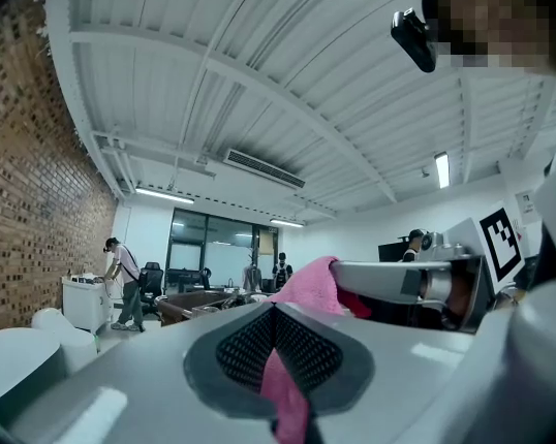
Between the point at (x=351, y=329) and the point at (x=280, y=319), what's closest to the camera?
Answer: The point at (x=351, y=329) sits closer.
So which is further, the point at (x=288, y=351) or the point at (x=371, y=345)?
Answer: Farther: the point at (x=288, y=351)
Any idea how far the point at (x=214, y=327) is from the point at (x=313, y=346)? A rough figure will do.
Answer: Roughly 51mm in a straight line.
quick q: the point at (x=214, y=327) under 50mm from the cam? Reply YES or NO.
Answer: NO
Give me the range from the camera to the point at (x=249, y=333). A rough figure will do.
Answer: About 75mm from the camera.
